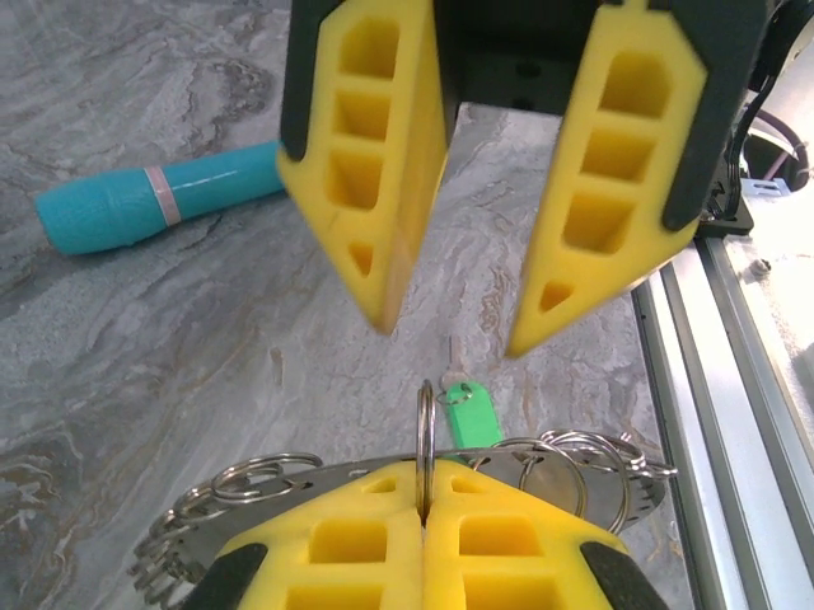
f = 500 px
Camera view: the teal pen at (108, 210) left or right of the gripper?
Relative to the end effector, the teal pen at (108, 210) falls on the left.
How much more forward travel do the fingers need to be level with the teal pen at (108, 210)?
Along the tool axis, the teal pen at (108, 210) sits beyond the tool tip by 21.0 cm.
